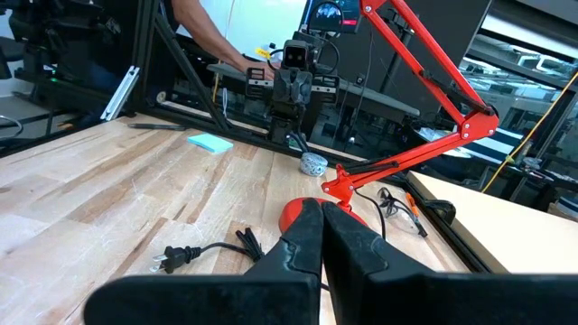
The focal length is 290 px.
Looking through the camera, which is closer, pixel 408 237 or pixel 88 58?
pixel 408 237

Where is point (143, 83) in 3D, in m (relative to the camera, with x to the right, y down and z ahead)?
(-0.372, -0.197, 0.711)

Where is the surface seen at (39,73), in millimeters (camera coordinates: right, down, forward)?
(-624, -220, 706)

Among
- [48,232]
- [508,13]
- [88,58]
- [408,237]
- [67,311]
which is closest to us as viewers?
[67,311]

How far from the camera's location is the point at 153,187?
43.6 cm

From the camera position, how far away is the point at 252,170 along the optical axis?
0.61 metres

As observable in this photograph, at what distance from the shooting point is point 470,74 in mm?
3907

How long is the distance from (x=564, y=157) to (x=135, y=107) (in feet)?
17.77

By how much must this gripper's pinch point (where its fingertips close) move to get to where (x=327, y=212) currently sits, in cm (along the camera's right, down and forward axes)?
(0.0, -0.3, -1.5)

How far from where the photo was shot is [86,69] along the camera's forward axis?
727mm

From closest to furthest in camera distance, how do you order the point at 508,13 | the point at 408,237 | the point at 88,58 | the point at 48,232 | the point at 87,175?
the point at 48,232 < the point at 87,175 < the point at 408,237 < the point at 88,58 < the point at 508,13

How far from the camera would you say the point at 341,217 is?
8.9 cm

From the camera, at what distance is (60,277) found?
257 millimetres

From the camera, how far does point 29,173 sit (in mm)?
377

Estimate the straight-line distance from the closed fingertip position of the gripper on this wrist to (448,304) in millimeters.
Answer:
74

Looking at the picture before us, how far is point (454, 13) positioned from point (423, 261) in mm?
3727

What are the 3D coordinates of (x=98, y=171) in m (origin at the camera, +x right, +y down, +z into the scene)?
(-0.291, 0.011, 0.430)

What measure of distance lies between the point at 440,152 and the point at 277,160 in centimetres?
38.0

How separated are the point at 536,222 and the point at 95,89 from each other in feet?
4.57

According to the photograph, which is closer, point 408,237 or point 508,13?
point 408,237

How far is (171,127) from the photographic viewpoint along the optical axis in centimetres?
68.7

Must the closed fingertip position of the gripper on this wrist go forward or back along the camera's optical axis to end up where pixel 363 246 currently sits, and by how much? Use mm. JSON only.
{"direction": "back", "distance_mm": 40}

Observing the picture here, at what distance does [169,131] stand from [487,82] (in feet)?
14.74

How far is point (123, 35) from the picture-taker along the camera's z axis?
0.68 m

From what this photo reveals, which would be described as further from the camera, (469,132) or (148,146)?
(148,146)

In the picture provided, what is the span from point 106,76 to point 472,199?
1.18m

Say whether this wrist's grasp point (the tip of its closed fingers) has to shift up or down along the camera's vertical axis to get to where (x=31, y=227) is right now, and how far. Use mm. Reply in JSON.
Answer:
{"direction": "down", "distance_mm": 47}
